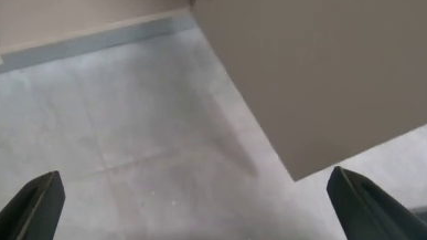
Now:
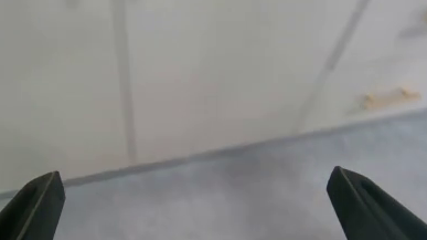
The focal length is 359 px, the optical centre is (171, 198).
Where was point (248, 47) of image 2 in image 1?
out of view
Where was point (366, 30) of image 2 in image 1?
out of view
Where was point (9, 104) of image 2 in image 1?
out of view
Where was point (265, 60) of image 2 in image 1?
out of view
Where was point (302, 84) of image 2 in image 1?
out of view
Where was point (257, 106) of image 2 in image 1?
out of view
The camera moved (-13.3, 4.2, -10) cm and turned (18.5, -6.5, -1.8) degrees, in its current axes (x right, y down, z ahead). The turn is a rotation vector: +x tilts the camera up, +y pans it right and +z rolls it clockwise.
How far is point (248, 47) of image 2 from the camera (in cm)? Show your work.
Same point in image 1: out of view, so can't triangulate
Depth ≈ 60.3 cm
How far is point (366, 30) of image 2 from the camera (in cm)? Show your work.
Same point in image 1: out of view, so can't triangulate
Depth ≈ 63.4 cm
